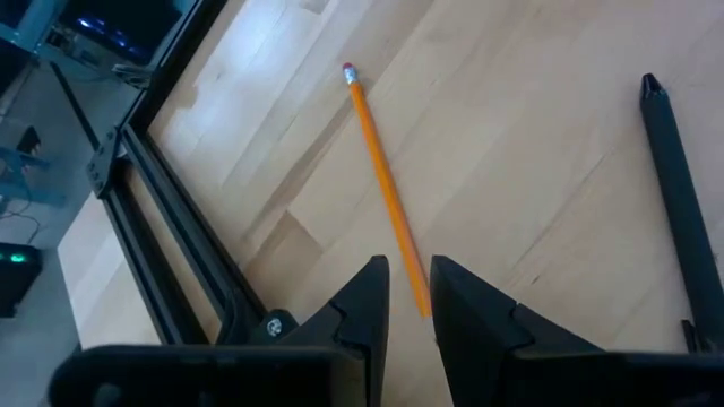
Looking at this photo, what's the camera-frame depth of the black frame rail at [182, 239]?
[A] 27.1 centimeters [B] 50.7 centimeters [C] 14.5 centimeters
[A]
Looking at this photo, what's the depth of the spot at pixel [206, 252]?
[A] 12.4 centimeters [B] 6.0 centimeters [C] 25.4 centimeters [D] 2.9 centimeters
[C]
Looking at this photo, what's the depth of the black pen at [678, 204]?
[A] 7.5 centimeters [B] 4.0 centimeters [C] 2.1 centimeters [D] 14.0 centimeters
[D]
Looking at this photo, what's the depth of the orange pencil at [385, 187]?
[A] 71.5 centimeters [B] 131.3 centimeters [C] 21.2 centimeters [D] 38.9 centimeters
[C]
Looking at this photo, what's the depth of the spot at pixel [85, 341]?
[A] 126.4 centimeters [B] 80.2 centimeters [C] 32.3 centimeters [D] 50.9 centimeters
[C]
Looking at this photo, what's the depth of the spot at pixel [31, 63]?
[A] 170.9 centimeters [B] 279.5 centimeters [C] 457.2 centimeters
[B]
